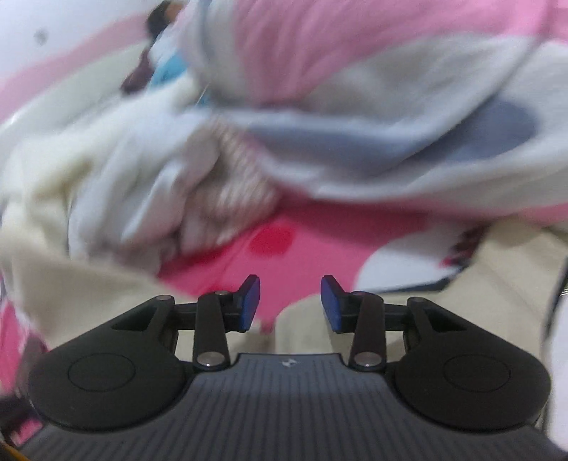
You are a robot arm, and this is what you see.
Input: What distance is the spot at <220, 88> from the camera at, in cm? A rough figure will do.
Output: 29 centimetres.
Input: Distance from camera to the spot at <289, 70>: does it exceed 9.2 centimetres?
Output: Yes.
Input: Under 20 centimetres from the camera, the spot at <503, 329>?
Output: Yes.
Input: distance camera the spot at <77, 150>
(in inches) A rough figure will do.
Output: 8 inches.
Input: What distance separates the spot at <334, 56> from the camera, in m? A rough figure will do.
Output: 0.15 metres.
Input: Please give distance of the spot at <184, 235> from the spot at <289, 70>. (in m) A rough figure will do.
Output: 0.19 metres.
